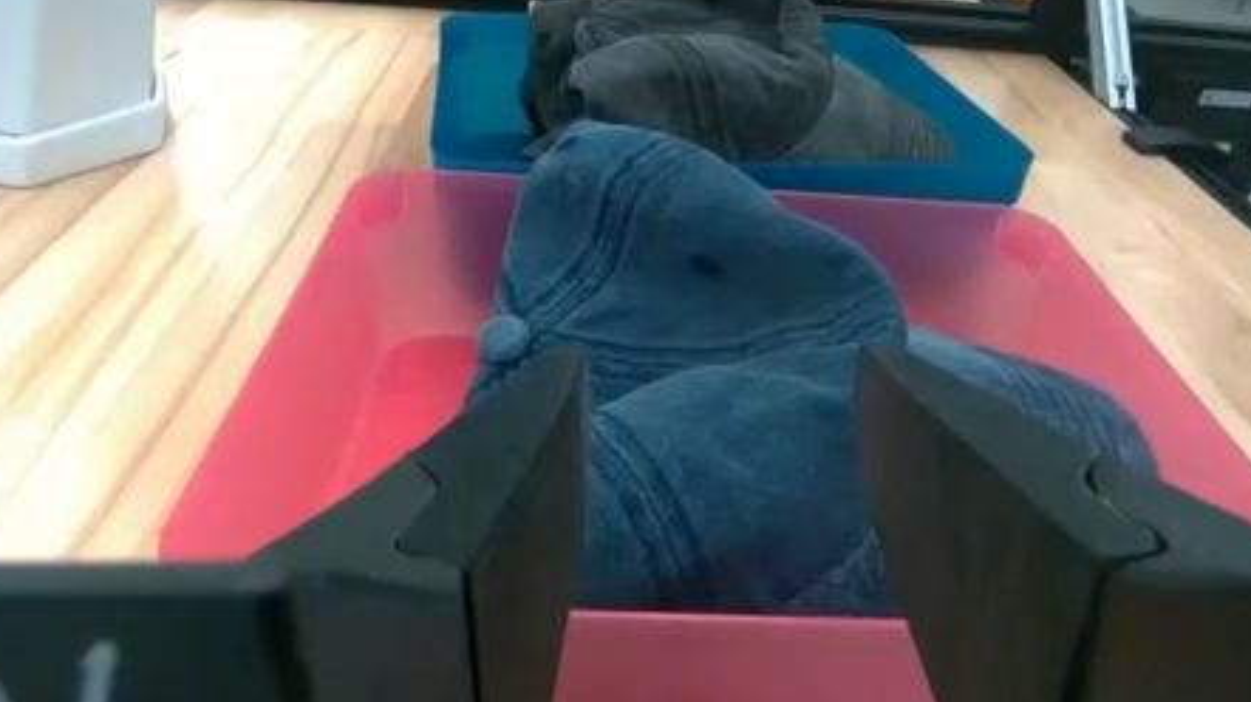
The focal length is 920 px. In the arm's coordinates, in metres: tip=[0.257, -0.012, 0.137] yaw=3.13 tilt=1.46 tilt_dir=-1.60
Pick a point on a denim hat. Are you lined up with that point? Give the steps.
Denim hat: pixel (708, 349)
Spot straight below the gripper: below the image
Offset right in the image ≈ 0.014 m
Offset up in the image ≈ 0.120 m
Image right, in the arm's axes = (cos(yaw), sin(yaw)) = (cos(3.13), sin(3.13)) = (-1.000, 0.012)
Image up, in the arm's axes = (-sin(yaw), cos(yaw)) = (-0.012, -1.000)
Move = offset right × image right + offset up × image up = 0.014 × (-1.000, 0.012) + 0.120 × (-0.012, -1.000) = (-0.015, -0.120) m
Goal = tip + move = (0.257, -0.012) + (-0.015, -0.120) = (0.242, -0.132) m
Length of the move = √((-0.015)² + (-0.120)²) = 0.121 m
Lined up (within 0.02 m)? 0.121 ≥ 0.02, so no
